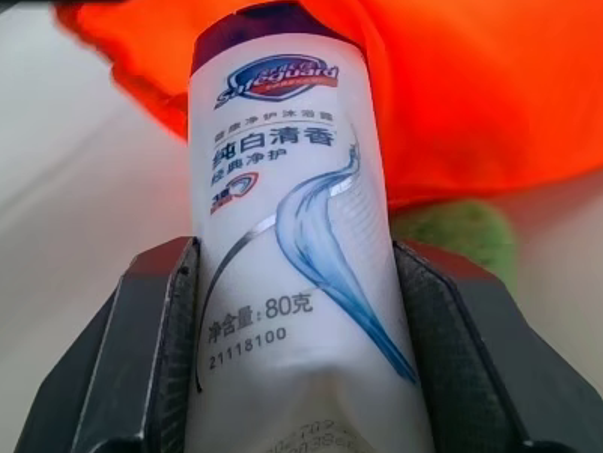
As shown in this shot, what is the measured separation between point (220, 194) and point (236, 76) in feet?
0.09

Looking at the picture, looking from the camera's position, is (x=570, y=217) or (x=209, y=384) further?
(x=570, y=217)

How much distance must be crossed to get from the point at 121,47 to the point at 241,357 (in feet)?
0.36

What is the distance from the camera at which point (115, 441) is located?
2.17 inches

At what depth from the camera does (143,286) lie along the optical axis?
72mm

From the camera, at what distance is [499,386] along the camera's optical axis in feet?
0.20

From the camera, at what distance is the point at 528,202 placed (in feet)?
0.57

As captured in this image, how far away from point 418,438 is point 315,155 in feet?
0.14

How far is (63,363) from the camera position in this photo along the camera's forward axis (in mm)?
62

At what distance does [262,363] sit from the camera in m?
0.07

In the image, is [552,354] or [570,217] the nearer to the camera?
[552,354]

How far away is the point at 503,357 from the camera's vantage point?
0.06 metres

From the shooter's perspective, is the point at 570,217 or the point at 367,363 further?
the point at 570,217

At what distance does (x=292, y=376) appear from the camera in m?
0.07

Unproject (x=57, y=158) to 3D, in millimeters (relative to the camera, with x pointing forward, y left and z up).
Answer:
(285, 122, 34)

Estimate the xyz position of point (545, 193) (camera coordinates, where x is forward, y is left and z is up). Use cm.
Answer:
(17.6, -6.8, 0.9)

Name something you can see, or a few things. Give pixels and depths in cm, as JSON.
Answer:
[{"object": "white tube", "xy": [293, 297], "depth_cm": 7.5}]

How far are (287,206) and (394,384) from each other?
0.03 meters
